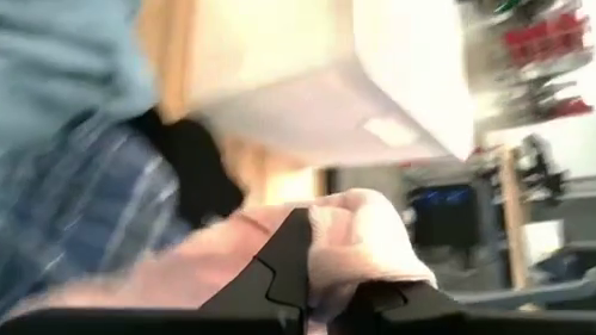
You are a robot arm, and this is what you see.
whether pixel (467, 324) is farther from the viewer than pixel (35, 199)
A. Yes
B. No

B

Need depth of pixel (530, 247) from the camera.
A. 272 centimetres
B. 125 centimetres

A

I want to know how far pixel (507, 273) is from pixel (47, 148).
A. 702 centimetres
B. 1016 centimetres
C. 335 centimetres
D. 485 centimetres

C

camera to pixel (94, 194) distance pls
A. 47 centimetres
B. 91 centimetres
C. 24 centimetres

C

